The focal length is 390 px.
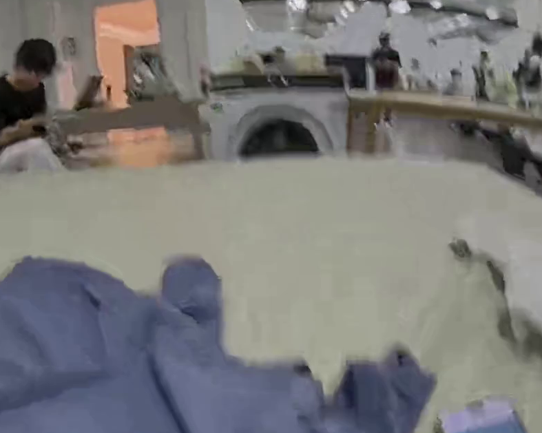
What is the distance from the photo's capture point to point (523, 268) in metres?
0.42

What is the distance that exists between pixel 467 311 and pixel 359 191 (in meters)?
0.46

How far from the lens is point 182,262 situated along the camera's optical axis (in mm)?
503

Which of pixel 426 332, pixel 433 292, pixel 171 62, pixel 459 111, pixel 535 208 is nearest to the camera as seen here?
pixel 426 332

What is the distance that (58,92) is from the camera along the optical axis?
5.53 metres

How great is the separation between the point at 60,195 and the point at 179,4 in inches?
240.31

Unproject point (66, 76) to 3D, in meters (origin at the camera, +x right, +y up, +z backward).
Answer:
(-3.284, 2.429, -5.676)

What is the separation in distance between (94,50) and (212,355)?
23.315ft

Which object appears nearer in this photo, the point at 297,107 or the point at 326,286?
the point at 326,286

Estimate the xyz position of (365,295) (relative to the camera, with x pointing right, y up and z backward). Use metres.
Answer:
(0.111, -0.090, -0.441)

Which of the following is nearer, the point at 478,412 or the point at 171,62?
the point at 478,412

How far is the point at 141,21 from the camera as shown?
591.6cm

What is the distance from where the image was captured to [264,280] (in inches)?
18.82

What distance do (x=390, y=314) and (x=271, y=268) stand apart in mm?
169

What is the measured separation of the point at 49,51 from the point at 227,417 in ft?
6.76

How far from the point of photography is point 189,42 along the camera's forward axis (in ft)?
19.84

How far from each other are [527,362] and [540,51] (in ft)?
14.88

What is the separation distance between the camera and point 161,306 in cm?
39.8

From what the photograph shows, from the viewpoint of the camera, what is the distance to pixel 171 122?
5.820ft

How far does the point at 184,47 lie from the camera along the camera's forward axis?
6070 millimetres

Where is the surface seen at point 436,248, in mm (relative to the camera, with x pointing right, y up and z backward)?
(248, -41, -554)

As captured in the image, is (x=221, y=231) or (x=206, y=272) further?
(x=221, y=231)

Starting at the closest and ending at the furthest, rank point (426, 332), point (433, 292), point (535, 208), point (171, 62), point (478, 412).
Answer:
point (478, 412) < point (426, 332) < point (433, 292) < point (535, 208) < point (171, 62)
